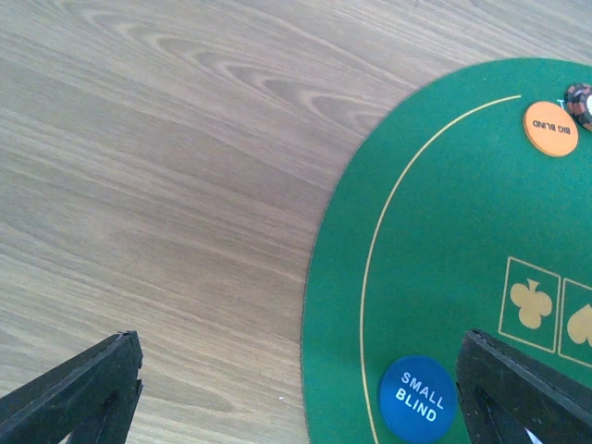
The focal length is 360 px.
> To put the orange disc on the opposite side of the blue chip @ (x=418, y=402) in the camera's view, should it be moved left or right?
Left
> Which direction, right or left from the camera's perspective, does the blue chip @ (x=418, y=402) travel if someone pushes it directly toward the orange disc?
Right
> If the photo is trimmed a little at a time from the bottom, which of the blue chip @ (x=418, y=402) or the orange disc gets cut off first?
The blue chip
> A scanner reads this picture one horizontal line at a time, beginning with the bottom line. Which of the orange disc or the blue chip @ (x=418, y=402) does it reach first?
The blue chip
